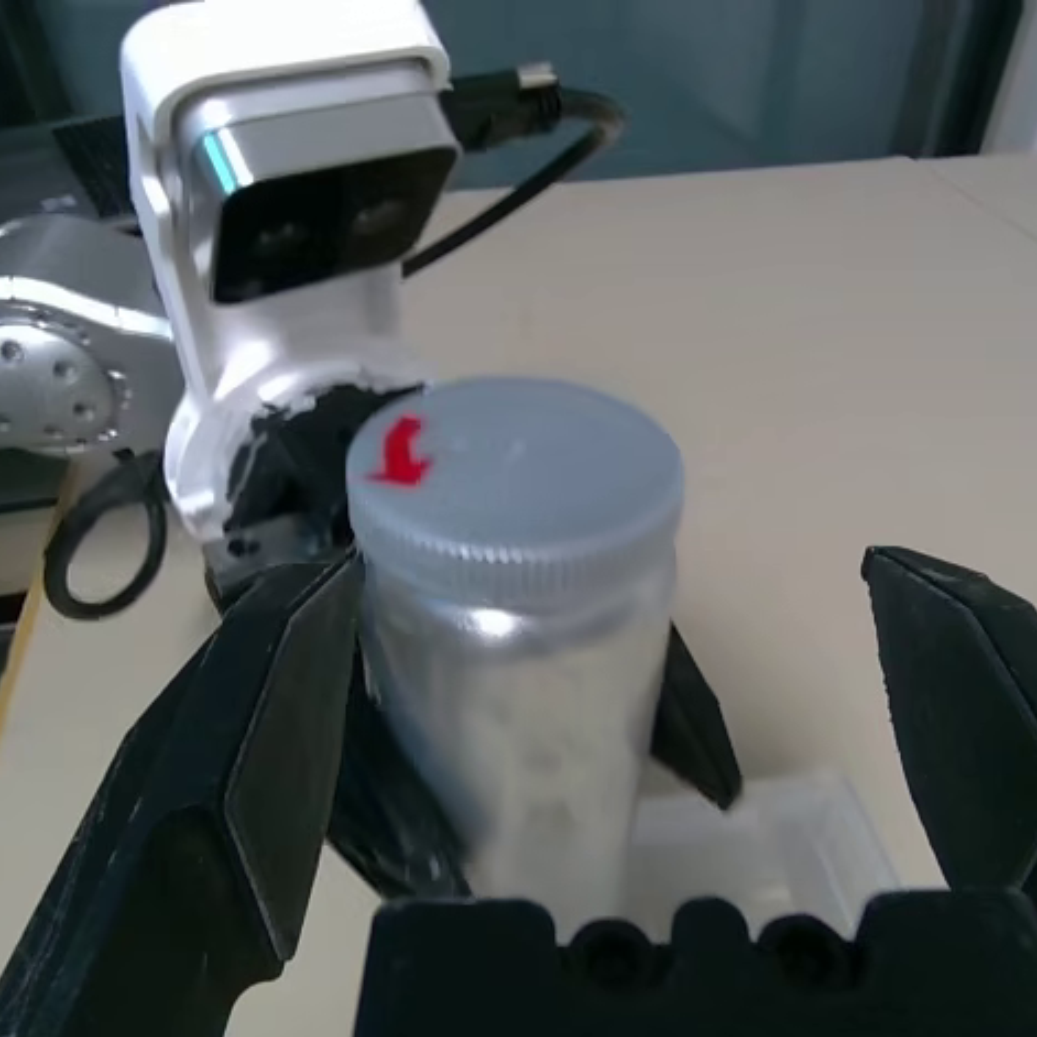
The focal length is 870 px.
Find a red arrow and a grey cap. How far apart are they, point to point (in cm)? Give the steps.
Red arrow: pixel (404, 472), depth ≈ 12.4 cm
Grey cap: pixel (520, 494), depth ≈ 12.1 cm
Difference in the image plane ≈ 1.7 cm
Depth difference = 12.4 - 12.1 = 0.3 cm
Straight-line distance = √(difference in the image plane² + depth difference²) = √(1.7² + 0.3²) = 1.7 cm
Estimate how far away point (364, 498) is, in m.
0.121
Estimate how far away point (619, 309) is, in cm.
47.3
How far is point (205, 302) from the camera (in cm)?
16.8
